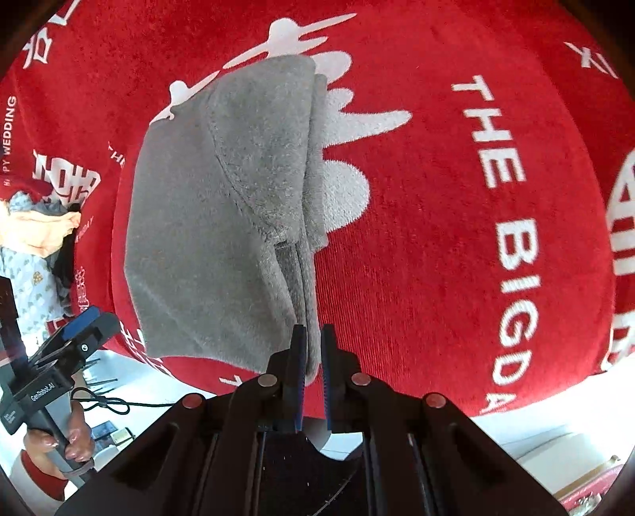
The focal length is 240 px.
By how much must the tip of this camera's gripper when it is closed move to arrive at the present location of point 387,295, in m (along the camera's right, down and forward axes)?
(0.051, -0.021, 0.032)

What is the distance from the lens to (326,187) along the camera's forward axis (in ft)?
0.57

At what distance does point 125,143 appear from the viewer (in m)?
0.36

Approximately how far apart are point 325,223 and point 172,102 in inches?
14.82

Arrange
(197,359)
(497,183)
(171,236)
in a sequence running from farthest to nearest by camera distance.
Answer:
(197,359)
(171,236)
(497,183)

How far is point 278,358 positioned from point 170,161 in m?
0.20

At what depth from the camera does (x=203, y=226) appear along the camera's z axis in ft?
0.53

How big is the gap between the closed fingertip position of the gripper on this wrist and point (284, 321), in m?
0.02

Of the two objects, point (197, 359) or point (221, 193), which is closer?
point (221, 193)

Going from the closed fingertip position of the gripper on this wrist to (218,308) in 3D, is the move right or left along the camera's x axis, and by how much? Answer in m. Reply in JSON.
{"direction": "left", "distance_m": 0.069}

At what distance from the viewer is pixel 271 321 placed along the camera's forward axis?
147mm

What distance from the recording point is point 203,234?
0.532 feet

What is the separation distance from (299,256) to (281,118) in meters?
0.09

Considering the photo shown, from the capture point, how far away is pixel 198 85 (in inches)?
10.49

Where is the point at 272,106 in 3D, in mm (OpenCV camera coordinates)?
(-26, -111, 135)

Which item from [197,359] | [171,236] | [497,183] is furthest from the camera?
[197,359]

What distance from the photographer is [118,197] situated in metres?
0.39

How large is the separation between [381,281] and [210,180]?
140 millimetres

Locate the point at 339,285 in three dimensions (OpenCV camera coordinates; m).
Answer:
(0.020, 0.010, 0.174)

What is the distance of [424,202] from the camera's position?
146mm

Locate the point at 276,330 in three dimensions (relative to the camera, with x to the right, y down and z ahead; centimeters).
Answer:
(-2.1, 3.6, 14.6)

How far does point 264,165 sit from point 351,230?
74 millimetres

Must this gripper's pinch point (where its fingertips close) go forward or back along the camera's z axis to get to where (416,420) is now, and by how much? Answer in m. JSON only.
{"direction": "back", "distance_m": 0.067}

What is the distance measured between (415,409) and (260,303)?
10.9 cm

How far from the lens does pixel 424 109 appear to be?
0.461 ft

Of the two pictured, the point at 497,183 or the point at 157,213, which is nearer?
the point at 497,183
